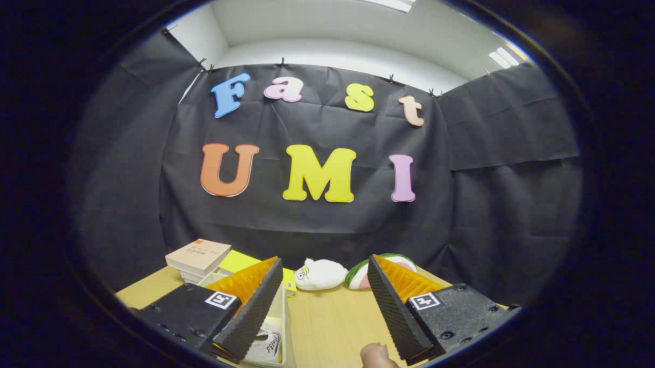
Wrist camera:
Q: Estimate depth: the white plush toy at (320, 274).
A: 50.0 centimetres
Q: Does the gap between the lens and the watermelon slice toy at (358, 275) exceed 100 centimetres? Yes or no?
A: no
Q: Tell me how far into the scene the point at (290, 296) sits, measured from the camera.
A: 43.1 centimetres
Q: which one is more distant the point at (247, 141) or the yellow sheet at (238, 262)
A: the point at (247, 141)
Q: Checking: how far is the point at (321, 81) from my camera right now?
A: 90.2 centimetres
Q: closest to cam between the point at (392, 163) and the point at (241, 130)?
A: the point at (241, 130)
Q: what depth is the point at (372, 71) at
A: 98.7 centimetres
